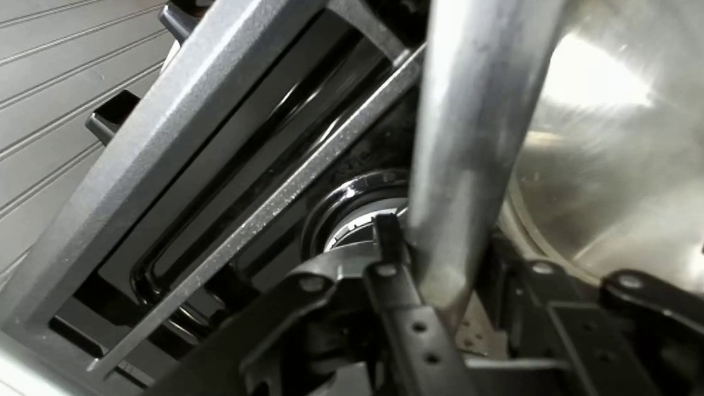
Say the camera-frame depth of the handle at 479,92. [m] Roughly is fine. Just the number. 0.11
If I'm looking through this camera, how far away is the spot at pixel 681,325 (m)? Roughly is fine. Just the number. 0.11
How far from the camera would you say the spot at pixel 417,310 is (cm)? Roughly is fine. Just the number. 10
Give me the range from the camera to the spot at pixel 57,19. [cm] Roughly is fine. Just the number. 72
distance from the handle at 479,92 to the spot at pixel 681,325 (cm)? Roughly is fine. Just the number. 6
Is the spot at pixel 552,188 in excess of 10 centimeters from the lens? Yes.
